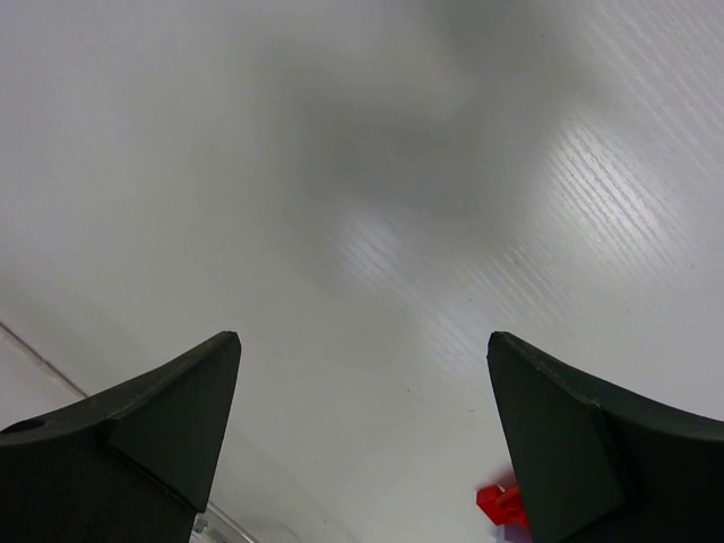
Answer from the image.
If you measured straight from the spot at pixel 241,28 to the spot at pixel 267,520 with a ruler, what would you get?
I'd say 37.4 cm.

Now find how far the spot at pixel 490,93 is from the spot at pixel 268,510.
Roughly 36.1 cm in a straight line.

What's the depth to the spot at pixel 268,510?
Around 37.6 cm.

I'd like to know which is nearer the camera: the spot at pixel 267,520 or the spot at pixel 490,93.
Should be the spot at pixel 490,93.

